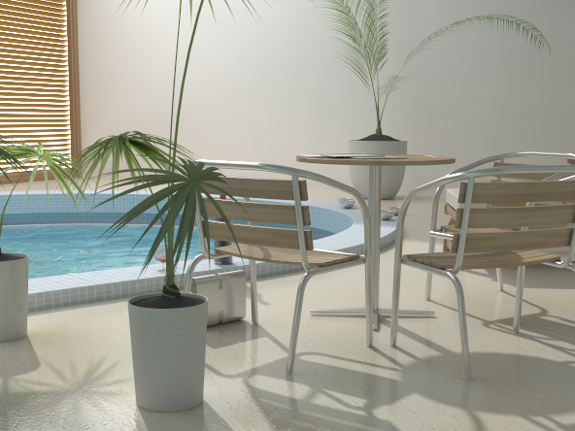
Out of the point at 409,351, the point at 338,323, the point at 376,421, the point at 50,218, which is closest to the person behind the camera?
the point at 376,421

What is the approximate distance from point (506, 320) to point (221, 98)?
8115mm

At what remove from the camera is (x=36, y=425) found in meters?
2.49

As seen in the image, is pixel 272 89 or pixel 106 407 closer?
pixel 106 407

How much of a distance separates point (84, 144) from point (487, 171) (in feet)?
33.8

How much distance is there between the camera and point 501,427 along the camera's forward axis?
8.13 ft

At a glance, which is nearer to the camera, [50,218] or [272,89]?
[50,218]

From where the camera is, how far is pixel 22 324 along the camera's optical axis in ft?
11.4

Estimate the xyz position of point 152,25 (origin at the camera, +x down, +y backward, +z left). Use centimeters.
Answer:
(-257, -1181, 183)

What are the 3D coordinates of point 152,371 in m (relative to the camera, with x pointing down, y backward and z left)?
(0.47, -2.59, 0.41)

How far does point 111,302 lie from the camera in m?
4.16

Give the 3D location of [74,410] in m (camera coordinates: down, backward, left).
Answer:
(0.59, -2.63, 0.65)

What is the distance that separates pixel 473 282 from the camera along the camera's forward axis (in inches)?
185

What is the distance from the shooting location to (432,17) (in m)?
10.1

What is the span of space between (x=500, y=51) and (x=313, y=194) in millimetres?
2685

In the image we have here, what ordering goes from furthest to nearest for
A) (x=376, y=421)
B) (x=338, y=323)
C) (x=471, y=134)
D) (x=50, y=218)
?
(x=471, y=134) → (x=50, y=218) → (x=338, y=323) → (x=376, y=421)

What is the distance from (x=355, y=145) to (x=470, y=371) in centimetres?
662

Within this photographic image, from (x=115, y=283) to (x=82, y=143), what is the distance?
864 cm

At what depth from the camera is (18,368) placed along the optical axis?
3065 mm

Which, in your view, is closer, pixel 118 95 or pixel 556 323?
pixel 556 323

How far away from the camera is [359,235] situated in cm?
600

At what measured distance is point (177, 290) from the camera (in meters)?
2.66

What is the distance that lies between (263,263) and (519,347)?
1830 mm
